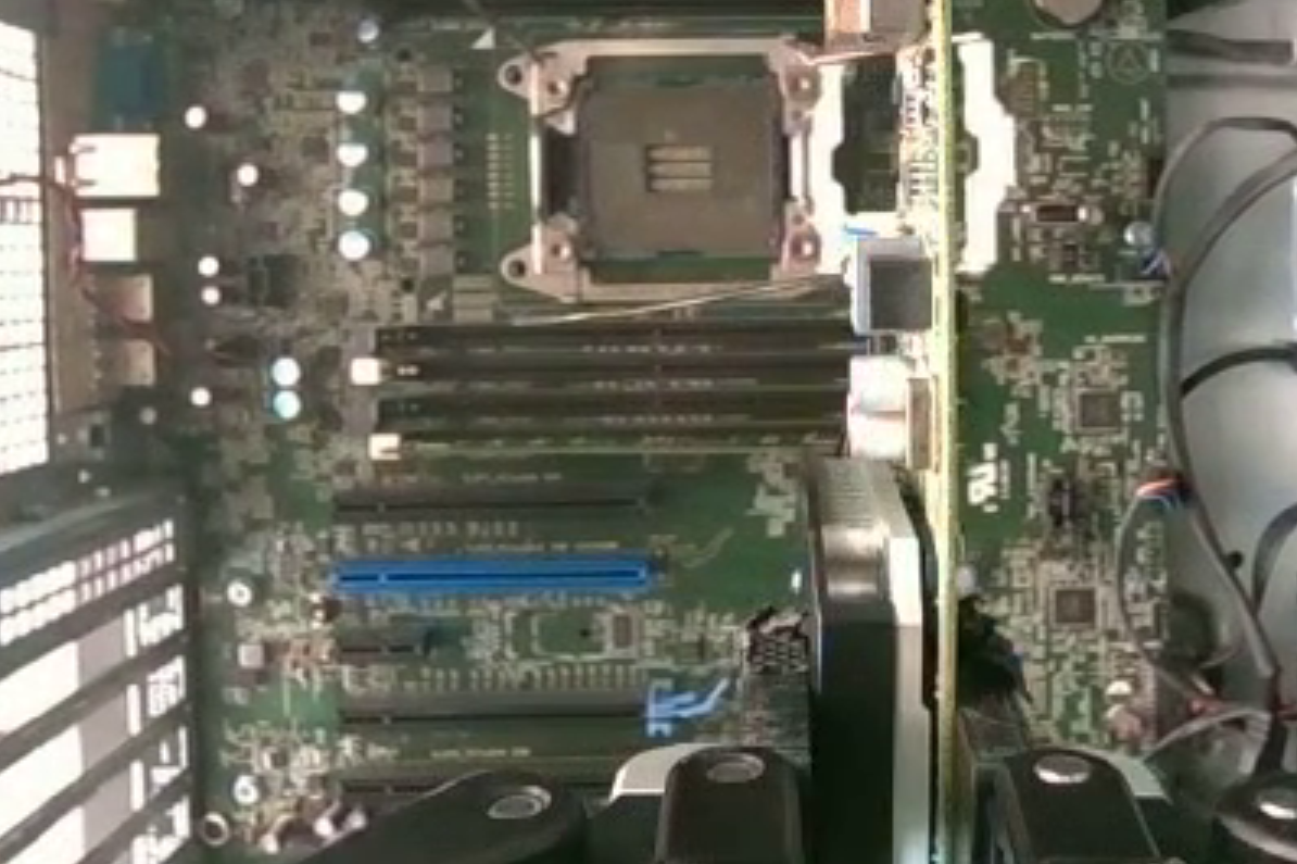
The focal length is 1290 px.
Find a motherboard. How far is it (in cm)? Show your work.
Position in the image: (536, 177)
Edge pixels: (174, 380), (1151, 239)
Apparent size = sqrt((1151 - 174)**2 + (380 - 239)**2) = 987 px
Real size ~ 28.6 cm
Depth = focal length * real size / apparent size = 1290 * 28.6 / 987 = 37.4 cm
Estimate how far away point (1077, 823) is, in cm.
9.7
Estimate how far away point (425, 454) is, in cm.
37.1
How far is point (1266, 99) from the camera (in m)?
0.394
